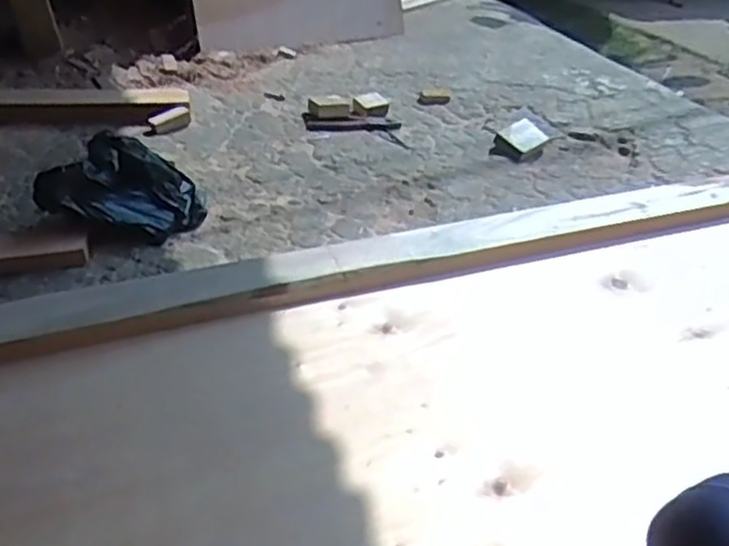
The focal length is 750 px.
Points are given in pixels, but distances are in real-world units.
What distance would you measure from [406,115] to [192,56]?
524mm

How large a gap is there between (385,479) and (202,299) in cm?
33.1

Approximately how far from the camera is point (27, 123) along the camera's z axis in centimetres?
141.2

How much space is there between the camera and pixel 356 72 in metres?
1.737

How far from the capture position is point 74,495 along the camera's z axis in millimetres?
696

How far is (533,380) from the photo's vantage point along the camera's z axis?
0.864 m

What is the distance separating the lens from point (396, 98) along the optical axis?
1.618 metres

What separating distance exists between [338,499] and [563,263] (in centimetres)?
49.8

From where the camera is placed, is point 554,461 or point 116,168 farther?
point 116,168

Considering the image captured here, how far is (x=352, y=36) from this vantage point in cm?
194.7

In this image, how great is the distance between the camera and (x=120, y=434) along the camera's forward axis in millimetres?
750

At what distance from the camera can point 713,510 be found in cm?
48.4

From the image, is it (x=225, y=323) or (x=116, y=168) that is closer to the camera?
(x=225, y=323)

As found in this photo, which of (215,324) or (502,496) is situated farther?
(215,324)

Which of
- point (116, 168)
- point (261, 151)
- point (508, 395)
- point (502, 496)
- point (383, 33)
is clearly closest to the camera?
point (502, 496)

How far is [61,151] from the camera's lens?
139.0 centimetres

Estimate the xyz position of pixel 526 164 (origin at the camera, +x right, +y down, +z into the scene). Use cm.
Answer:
(31.1, -21.0, 144.6)

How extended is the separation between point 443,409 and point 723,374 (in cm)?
34.9

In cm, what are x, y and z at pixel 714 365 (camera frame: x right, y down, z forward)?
(41.6, 11.0, 89.3)

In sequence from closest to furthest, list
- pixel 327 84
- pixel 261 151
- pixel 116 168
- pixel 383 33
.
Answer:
pixel 116 168 < pixel 261 151 < pixel 327 84 < pixel 383 33

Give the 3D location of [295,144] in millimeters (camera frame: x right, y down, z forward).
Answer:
(-134, -248, 1450)

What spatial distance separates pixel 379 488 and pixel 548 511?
0.161 m

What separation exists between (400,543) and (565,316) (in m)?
0.414
